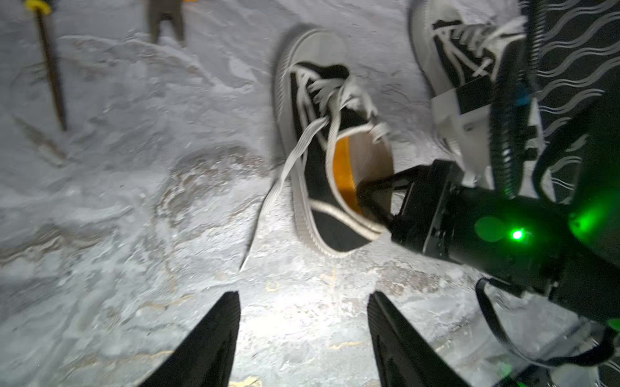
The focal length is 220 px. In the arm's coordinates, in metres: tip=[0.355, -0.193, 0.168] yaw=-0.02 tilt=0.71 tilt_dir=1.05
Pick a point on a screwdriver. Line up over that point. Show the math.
Screwdriver: pixel (50, 67)
Spot straight below the gripper: (251, 251)
Error right in the picture ≈ -0.178 m
Error up in the picture ≈ 0.157 m
Picture right, in the arm's axes = (cos(yaw), sin(yaw)) = (cos(-0.02), sin(-0.02)) = (1.000, -0.020)
Picture up, in the arm's axes = (-sin(yaw), cos(yaw)) = (0.020, 1.000)
Move = error right × picture right + error up × picture up = -0.178 × (1.000, -0.020) + 0.157 × (0.020, 1.000) = (-0.175, 0.161) m
New position = tip + move = (0.355, -0.193) + (-0.175, 0.161) = (0.180, -0.032) m
Length of the move = √((-0.175)² + 0.161²) = 0.238 m
Lined up already (within 0.02 m)? 0.238 ≥ 0.02, so no
